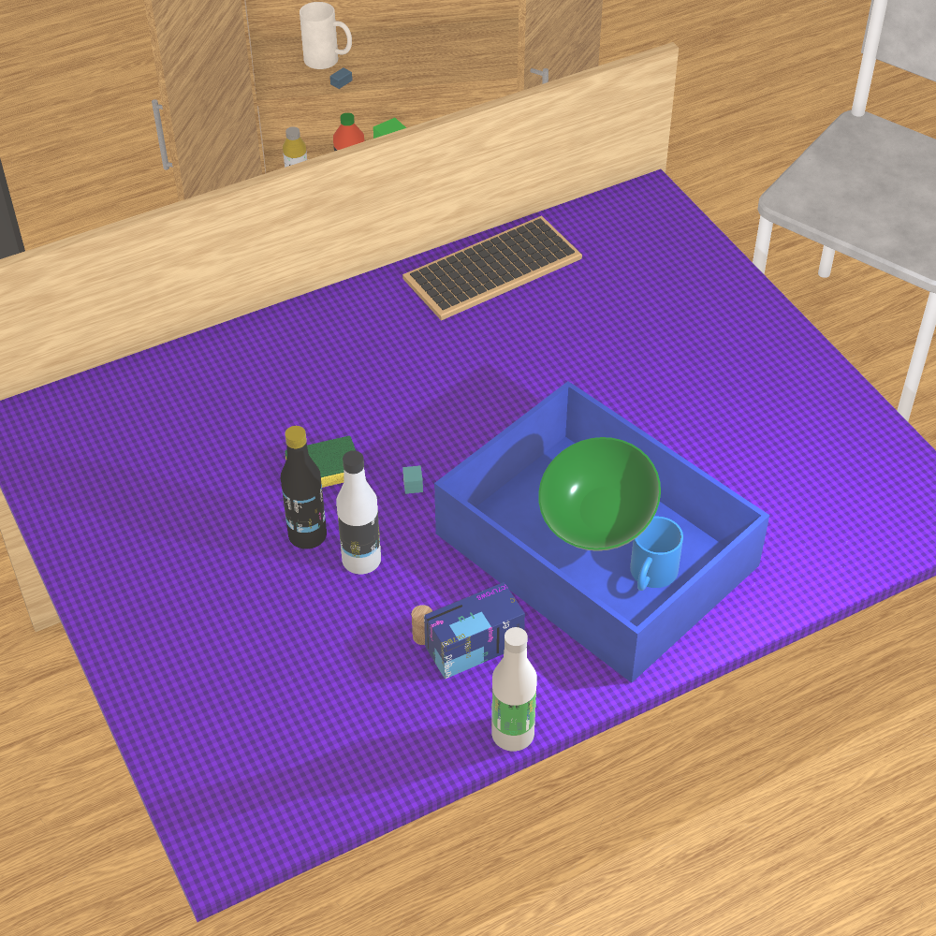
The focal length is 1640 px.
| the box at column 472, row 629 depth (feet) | 7.7 |
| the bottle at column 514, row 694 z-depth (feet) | 7.2 |
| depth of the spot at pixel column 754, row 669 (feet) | 10.3 |
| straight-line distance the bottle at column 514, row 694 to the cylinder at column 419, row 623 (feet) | 0.8 |
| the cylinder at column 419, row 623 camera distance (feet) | 7.8 |
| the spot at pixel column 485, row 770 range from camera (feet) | 7.5 |
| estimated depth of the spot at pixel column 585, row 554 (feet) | 8.3 |
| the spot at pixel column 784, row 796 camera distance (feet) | 9.7 |
